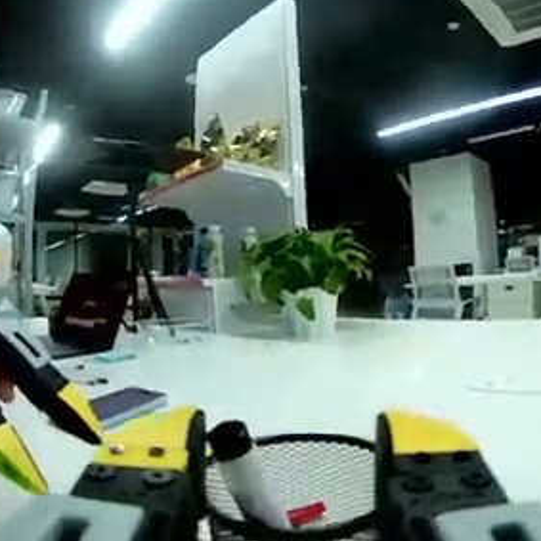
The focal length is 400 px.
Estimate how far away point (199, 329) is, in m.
1.227
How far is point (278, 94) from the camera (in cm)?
156.8
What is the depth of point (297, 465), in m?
0.179
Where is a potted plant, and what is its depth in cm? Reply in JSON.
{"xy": [301, 268], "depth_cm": 104.7}
